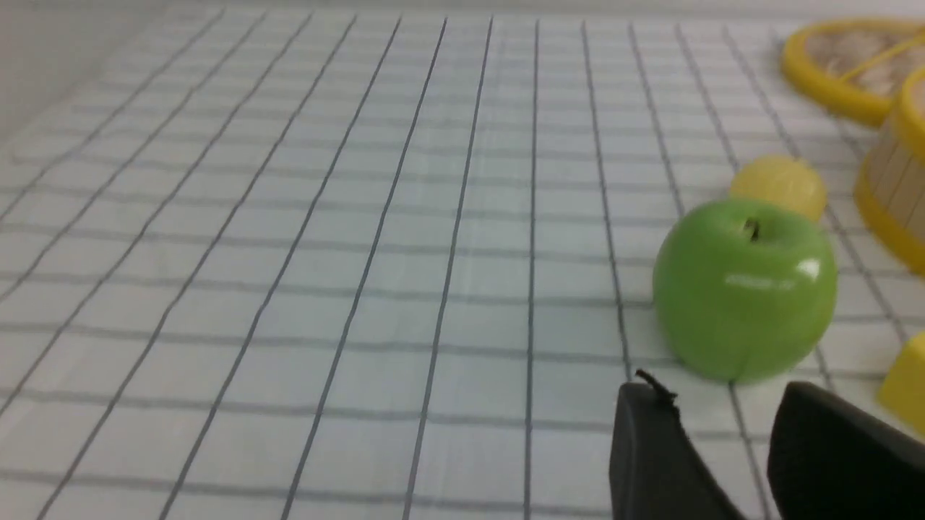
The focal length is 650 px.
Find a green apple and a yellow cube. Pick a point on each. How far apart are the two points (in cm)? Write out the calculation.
Green apple: pixel (746, 269), depth ≈ 27.3 cm
Yellow cube: pixel (900, 396), depth ≈ 29.1 cm
Offset in the image plane ≈ 9.5 cm
Depth offset = 29.1 - 27.3 = 1.8 cm
Total distance = sqrt(offset in the image plane^2 + depth offset^2) = sqrt(9.5^2 + 1.8^2) = 9.7 cm
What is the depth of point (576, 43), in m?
0.633
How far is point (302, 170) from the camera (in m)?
0.449
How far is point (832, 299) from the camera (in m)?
0.278
